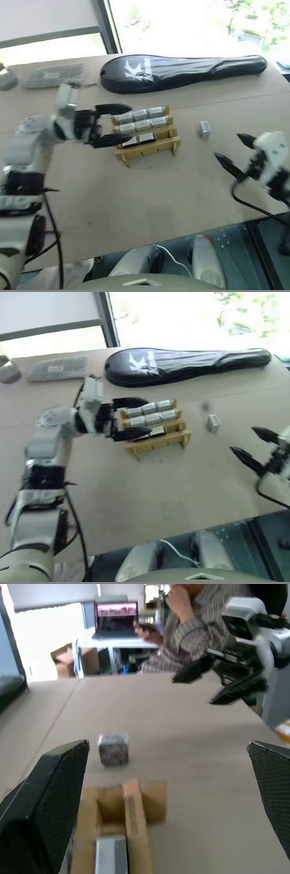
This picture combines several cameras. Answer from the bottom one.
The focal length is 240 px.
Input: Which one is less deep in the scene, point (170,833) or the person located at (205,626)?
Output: point (170,833)
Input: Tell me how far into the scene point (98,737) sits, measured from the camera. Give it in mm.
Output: 396 mm
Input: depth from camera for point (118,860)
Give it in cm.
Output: 16.6 cm
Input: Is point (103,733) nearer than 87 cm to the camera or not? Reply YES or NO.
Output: YES
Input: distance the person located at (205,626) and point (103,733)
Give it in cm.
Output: 66.3 cm
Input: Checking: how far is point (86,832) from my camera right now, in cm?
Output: 19.5 cm
